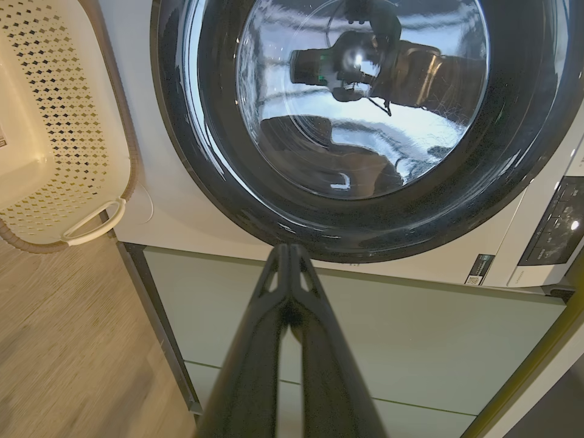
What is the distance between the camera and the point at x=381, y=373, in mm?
Roughly 637 millimetres.
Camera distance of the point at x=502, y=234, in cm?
40.6 centimetres.
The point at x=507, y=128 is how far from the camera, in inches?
12.5 inches or so.
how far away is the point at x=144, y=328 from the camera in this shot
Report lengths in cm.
75.1 centimetres or so.
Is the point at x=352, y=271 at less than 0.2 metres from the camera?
no
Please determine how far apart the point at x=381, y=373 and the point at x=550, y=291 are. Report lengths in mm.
About 354 millimetres.
